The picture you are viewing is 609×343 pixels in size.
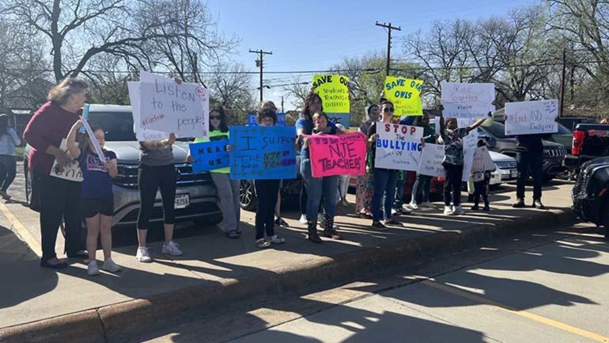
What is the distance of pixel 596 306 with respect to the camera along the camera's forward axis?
4375 millimetres

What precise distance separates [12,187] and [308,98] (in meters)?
8.96

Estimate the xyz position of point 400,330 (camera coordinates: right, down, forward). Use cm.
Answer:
(79, 132, 380)

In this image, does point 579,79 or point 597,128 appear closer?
point 597,128

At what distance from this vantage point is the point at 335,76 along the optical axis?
27.0 ft

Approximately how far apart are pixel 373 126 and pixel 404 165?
2.53ft

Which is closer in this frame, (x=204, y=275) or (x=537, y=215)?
(x=204, y=275)

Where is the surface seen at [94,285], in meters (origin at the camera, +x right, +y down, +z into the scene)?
(-1.97, 1.07, 4.30)

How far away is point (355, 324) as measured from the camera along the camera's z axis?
3.95 metres

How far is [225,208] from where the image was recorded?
6.11 m

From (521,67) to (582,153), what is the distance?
31999 millimetres

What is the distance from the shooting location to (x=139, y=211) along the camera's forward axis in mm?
5207

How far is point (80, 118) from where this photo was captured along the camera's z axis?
15.2 ft

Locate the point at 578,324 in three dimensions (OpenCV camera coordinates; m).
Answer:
(2.38, 1.33, 3.99)

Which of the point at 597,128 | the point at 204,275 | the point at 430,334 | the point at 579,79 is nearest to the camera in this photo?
the point at 430,334

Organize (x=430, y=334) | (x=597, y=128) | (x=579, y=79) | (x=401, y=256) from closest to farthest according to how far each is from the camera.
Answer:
(x=430, y=334)
(x=401, y=256)
(x=597, y=128)
(x=579, y=79)

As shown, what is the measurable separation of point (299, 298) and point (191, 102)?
2485mm

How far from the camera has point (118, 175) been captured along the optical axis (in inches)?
217

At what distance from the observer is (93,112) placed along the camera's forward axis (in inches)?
270

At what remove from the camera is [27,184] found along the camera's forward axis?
8.22 metres

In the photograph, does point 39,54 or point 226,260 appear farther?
point 39,54

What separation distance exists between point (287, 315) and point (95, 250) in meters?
2.06

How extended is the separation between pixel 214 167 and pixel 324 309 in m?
2.38
